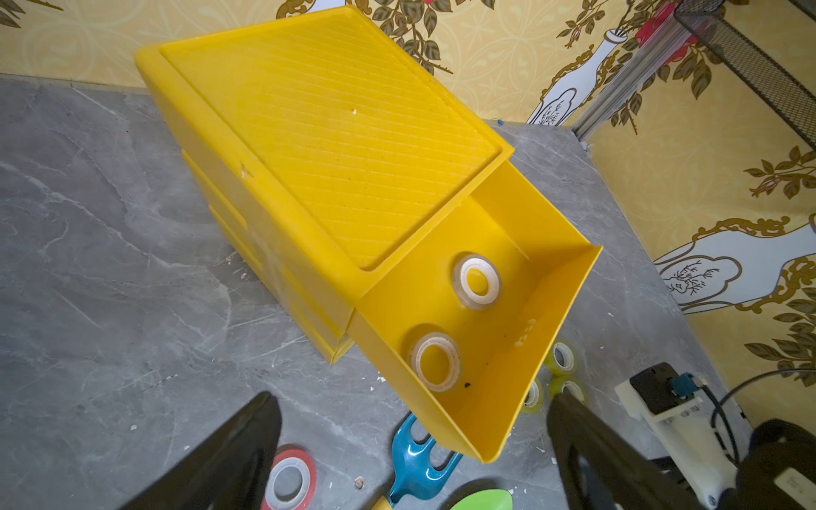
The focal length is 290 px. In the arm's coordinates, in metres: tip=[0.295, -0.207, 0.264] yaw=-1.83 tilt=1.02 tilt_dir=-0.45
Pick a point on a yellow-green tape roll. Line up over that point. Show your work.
Yellow-green tape roll: at (559, 360)
Going straight down, the gripper lands at: (341, 417)
Offset right in the image ≈ 0.312 m
Offset up in the image ≈ 0.068 m
Image right, in the arm's axes = (cos(yaw), sin(yaw)) = (cos(-1.83), sin(-1.83)) = (-0.256, -0.967)
Image up, in the arm's axes = (-sin(yaw), cos(yaw)) = (0.967, -0.256)
Move = offset right × image right + offset up × image up = 0.312 × (-0.256, -0.967) + 0.068 × (0.967, -0.256) = (-0.014, -0.319) m
Target = tip + move = (0.295, -0.207) + (-0.014, -0.319) = (0.281, -0.526) m
Distance to move = √((-0.014)² + (-0.319)²) = 0.319 m
Lined up before moving (within 0.02 m)? 0.319 ≥ 0.02, so no
